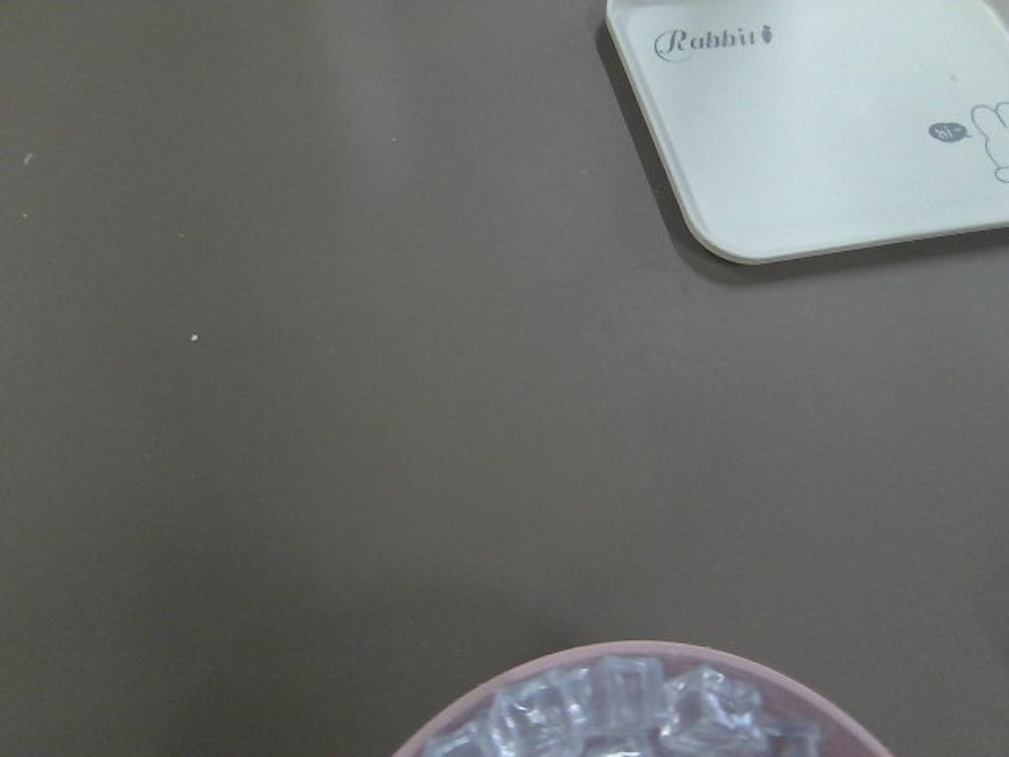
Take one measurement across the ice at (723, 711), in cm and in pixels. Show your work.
Physical size ≈ 2.6 cm
Endpoints: (668, 709), (760, 713)
Apparent size = sqrt((760 - 668)^2 + (713 - 709)^2) = 92 px
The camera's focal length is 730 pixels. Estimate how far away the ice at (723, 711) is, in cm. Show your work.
Depth = focal length * physical size / apparent size = 730 * 2.6 / 92 = 20.6 cm
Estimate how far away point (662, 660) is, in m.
0.21
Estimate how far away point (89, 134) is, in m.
0.39
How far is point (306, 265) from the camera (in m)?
0.36
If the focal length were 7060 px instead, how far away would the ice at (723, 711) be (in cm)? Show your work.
Depth = focal length * physical size / apparent size = 7060 * 2.6 / 92 = 199.5 cm
